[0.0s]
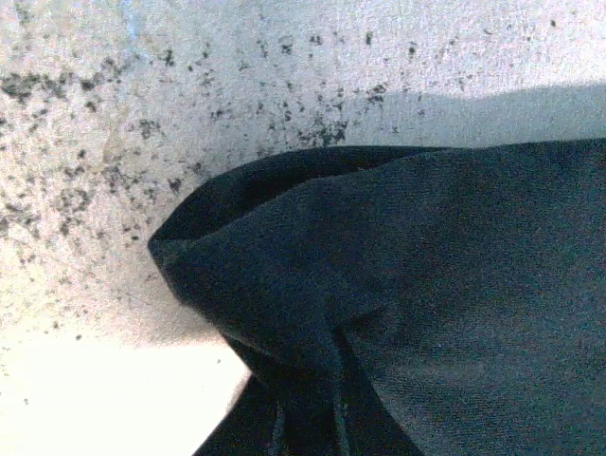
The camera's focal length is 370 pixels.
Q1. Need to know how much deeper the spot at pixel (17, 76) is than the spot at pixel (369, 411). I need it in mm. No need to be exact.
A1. about 22 millimetres

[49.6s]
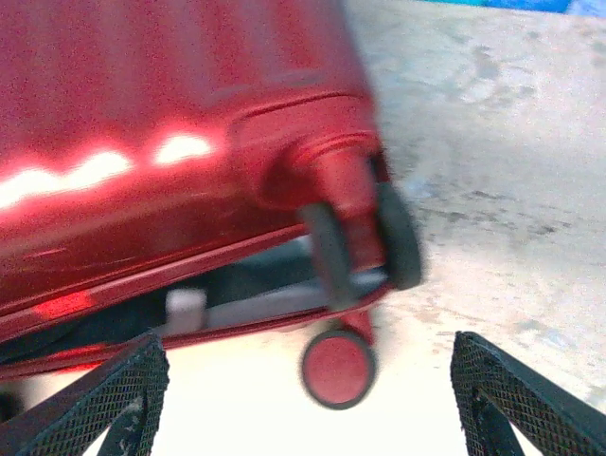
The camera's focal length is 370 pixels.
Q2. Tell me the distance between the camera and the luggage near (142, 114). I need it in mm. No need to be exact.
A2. about 157 millimetres

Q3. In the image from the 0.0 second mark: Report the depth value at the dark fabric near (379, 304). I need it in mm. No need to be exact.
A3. about 103 millimetres

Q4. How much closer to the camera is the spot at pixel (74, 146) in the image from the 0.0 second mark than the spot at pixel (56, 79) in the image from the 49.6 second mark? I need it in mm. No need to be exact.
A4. 78 millimetres

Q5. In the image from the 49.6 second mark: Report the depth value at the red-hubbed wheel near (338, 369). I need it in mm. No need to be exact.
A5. about 267 millimetres

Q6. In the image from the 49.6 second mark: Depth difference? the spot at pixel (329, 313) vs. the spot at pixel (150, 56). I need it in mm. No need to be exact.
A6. about 48 millimetres

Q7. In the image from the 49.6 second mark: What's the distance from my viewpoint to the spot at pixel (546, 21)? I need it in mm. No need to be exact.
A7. about 426 millimetres

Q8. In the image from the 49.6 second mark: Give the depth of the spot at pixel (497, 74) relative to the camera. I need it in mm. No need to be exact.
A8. about 405 millimetres

